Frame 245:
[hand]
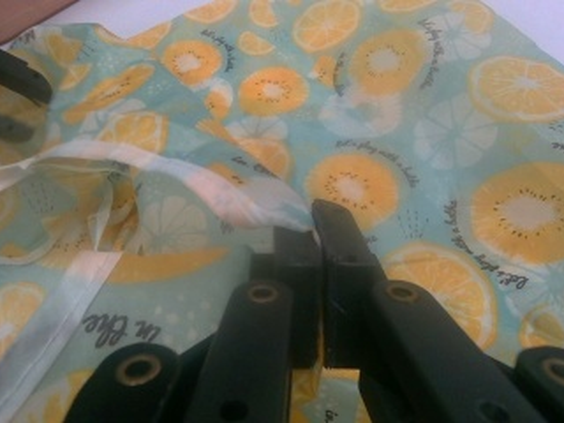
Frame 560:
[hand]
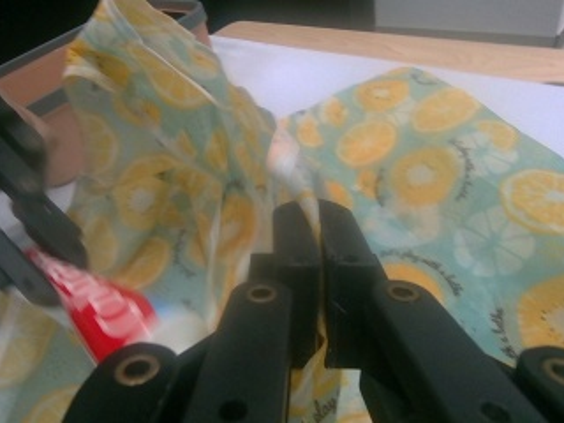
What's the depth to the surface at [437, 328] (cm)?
6.2 cm

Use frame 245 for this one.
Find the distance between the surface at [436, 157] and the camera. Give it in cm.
20.0 cm

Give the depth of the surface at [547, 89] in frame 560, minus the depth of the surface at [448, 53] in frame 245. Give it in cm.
7.9 cm

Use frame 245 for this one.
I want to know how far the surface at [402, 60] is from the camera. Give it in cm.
23.4 cm

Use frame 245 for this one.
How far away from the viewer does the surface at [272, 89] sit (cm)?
25.0 cm

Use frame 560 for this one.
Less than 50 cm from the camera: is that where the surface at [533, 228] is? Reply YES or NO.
YES

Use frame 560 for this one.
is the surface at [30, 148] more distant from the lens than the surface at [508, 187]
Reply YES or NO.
NO

